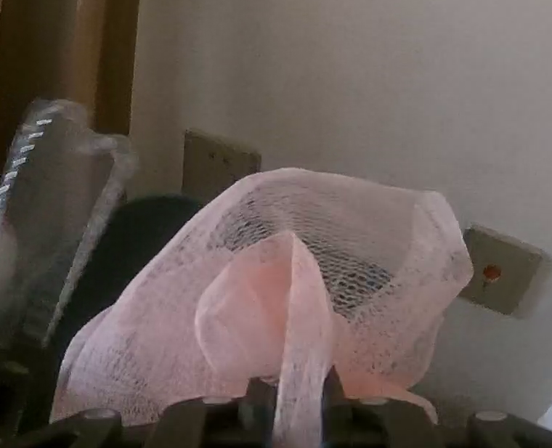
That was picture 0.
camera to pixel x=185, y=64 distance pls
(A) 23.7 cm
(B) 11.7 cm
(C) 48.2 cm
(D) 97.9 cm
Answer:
(C) 48.2 cm
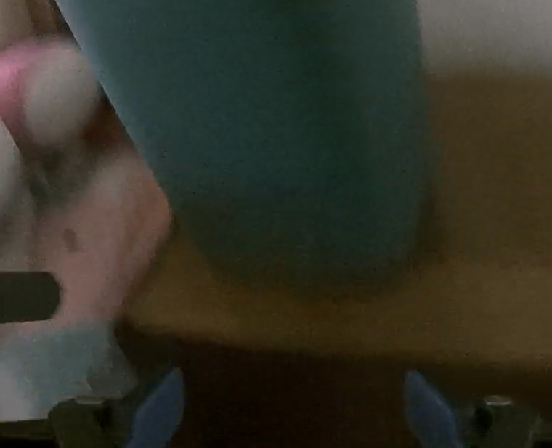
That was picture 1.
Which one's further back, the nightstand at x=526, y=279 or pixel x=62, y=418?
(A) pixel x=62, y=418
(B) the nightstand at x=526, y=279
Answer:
(B) the nightstand at x=526, y=279
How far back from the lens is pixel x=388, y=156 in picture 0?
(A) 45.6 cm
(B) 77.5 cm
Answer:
(A) 45.6 cm
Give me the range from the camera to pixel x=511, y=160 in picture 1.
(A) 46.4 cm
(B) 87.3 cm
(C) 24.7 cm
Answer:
(A) 46.4 cm
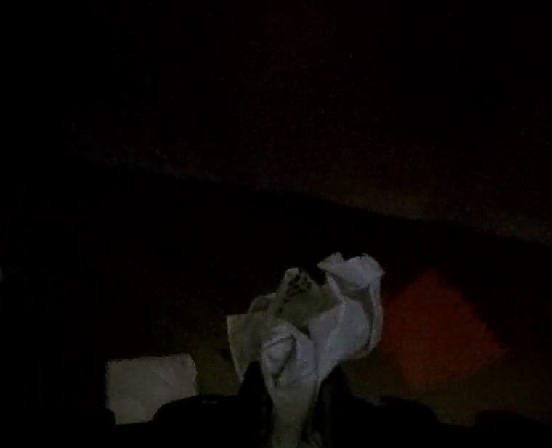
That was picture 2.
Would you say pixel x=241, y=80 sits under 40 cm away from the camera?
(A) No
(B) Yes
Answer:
(B) Yes
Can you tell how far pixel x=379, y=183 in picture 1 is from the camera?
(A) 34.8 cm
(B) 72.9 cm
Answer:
(A) 34.8 cm
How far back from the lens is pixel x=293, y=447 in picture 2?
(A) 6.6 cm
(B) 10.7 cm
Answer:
(B) 10.7 cm
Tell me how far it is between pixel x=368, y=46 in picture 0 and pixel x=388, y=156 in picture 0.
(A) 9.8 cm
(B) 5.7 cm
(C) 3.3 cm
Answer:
(A) 9.8 cm
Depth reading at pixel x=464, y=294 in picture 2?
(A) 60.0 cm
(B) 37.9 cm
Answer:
(B) 37.9 cm
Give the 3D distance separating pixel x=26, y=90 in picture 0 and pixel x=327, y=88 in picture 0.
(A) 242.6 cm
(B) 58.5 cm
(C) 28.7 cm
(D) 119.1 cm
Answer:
(C) 28.7 cm
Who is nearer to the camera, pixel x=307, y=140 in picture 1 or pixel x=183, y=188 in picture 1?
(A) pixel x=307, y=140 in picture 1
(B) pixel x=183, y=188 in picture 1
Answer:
(A) pixel x=307, y=140 in picture 1
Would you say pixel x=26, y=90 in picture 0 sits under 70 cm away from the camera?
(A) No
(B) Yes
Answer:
(B) Yes
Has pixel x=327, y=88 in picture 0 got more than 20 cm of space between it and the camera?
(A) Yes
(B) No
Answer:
(A) Yes
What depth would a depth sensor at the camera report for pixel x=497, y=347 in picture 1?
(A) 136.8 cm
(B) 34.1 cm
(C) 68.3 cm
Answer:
(B) 34.1 cm
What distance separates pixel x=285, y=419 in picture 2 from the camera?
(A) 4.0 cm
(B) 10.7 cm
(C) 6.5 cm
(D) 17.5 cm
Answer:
(B) 10.7 cm
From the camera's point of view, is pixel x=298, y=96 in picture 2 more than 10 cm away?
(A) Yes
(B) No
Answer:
(A) Yes
